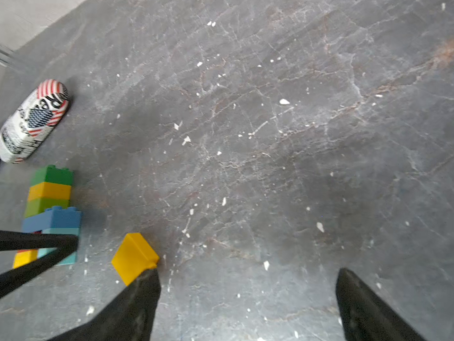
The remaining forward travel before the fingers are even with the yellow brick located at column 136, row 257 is 8 centimeters.
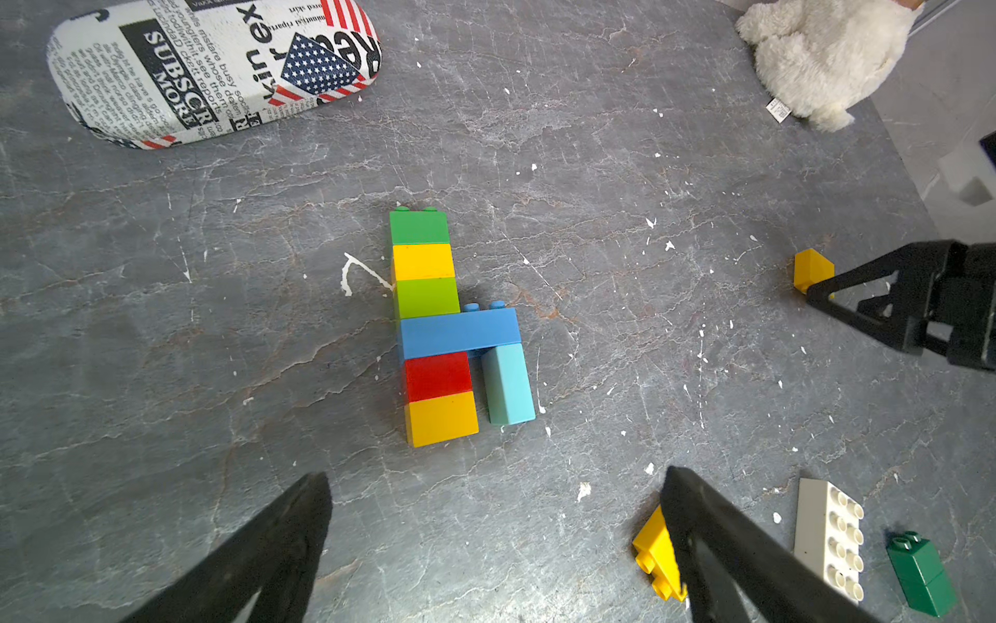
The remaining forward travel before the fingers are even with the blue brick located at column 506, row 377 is 8 centimeters.
